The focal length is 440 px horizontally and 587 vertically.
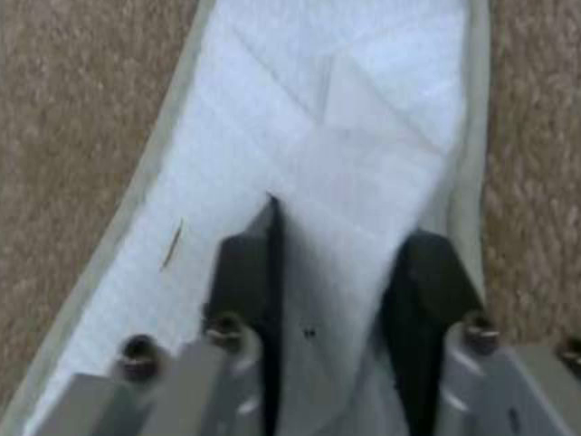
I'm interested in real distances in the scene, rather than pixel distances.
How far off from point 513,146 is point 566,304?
0.04m

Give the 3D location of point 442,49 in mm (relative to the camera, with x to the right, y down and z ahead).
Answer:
(52, -43, 151)

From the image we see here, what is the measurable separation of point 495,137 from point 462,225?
0.087 feet

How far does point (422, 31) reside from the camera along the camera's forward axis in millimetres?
155

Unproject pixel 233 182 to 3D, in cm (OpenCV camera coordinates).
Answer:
(-2.0, -0.9, 15.2)

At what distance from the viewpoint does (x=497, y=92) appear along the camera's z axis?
143mm

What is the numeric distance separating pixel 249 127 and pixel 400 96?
5.3 centimetres

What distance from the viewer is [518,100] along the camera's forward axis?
14.0 cm

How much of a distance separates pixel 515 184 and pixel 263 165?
0.265 feet

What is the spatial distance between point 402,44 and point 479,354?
0.10m

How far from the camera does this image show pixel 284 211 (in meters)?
0.13

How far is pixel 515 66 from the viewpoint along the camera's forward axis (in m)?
0.14

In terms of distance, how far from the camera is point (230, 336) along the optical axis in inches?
3.32

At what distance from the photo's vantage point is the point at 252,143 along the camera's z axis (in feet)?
0.51

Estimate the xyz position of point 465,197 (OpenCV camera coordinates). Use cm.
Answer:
(5.3, -0.5, 13.4)

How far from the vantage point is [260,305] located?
9.1cm

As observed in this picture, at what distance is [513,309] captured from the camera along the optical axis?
4.96 inches
